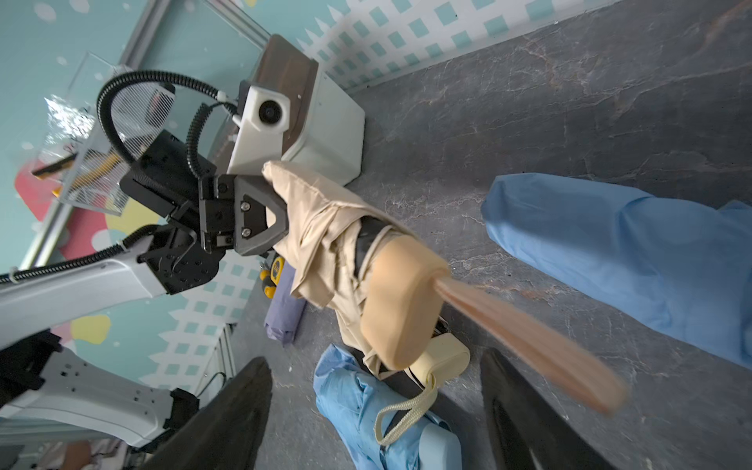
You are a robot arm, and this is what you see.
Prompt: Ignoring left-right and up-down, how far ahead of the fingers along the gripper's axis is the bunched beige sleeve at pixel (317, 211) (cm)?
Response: I'd say 6.7 centimeters.

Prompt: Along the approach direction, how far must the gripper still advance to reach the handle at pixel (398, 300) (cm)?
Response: 1.8 centimeters from the fingertips.

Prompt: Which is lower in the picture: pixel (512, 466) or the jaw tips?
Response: In the picture, pixel (512, 466) appears lower than the jaw tips.

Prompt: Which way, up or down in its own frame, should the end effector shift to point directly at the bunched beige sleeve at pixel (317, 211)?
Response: It's up.

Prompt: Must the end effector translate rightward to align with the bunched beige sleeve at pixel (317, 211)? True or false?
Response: False.

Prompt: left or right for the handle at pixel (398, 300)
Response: Going by the photo, right.

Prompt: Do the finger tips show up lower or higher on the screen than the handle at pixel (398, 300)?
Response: In the shot, the finger tips appear lower than the handle at pixel (398, 300).

